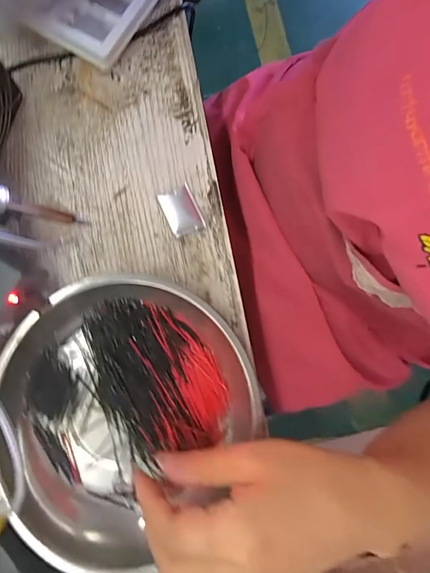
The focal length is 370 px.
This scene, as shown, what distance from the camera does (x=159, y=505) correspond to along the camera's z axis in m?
0.250

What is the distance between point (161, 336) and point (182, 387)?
0.131 feet

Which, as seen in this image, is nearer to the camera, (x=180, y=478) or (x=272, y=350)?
(x=180, y=478)

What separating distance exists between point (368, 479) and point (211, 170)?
228mm

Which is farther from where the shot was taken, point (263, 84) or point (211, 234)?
point (263, 84)

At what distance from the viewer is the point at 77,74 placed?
0.286m

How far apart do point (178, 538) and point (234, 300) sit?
15.4 centimetres

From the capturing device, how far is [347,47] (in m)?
0.285

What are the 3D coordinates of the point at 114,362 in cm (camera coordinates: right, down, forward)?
(-8.3, 5.4, 30.1)

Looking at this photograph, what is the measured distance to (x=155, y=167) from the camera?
0.306 m

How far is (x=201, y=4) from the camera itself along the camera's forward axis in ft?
2.892

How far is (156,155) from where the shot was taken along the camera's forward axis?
0.305 m

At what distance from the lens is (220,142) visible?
1.437 ft

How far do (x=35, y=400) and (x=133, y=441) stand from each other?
0.264ft

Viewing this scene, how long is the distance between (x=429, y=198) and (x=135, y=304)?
21.2 cm

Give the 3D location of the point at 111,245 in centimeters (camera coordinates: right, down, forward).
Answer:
(-9.0, -3.7, 30.2)

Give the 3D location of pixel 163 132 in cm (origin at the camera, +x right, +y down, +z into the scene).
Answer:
(-4.7, -14.1, 30.4)

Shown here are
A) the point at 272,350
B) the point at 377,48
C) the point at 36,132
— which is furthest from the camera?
the point at 272,350

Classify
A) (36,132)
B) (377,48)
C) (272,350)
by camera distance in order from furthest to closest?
(272,350) > (36,132) > (377,48)

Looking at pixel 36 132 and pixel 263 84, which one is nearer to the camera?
pixel 36 132

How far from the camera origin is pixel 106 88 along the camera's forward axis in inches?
11.59

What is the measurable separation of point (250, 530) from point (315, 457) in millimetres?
57

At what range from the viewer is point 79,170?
0.292m
